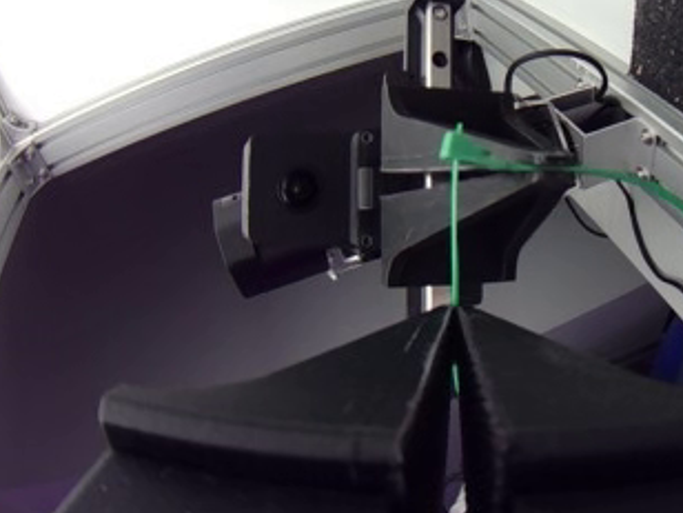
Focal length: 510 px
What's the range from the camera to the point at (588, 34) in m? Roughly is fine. 0.4 m
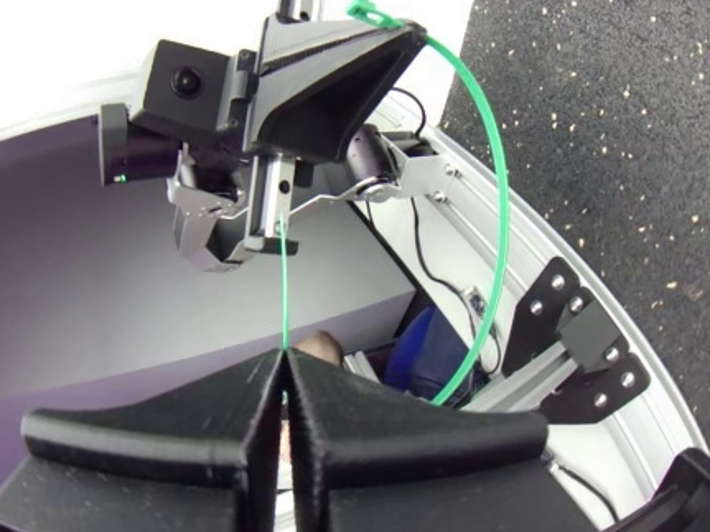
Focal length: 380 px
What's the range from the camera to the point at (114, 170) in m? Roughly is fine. 0.2 m
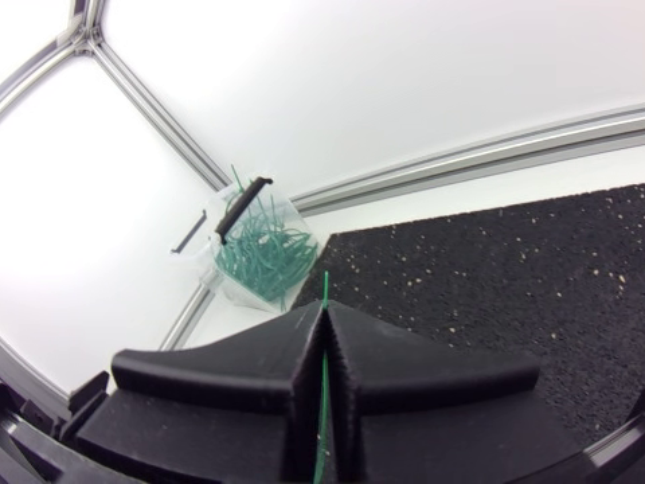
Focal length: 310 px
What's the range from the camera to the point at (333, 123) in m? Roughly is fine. 0.5 m
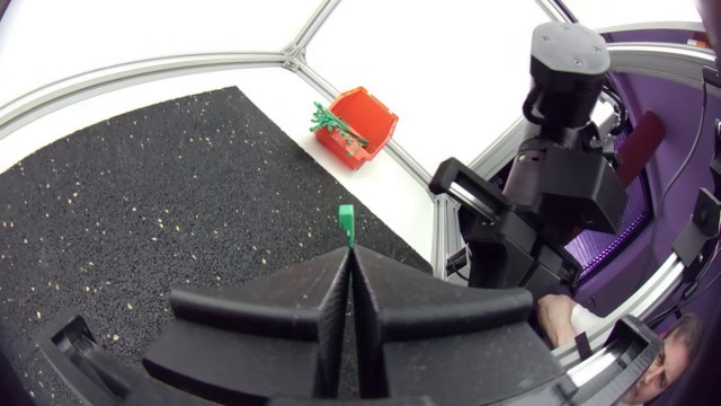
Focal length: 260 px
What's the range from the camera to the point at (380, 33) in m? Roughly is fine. 0.7 m
